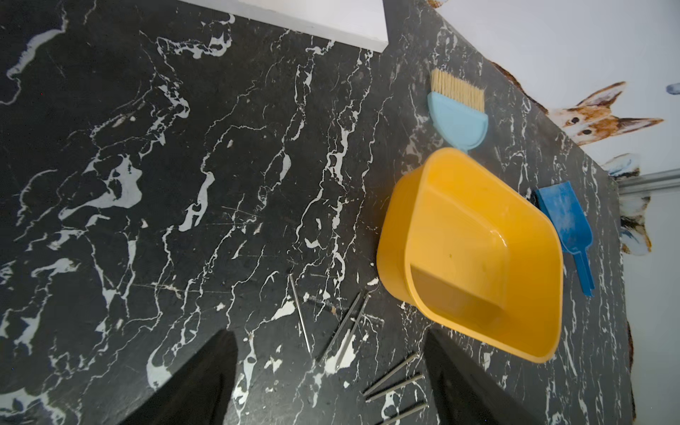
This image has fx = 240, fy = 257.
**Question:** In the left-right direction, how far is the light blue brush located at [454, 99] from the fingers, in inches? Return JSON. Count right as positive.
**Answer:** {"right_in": 7.0}

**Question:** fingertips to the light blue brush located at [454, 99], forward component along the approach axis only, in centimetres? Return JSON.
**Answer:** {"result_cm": 31.6}

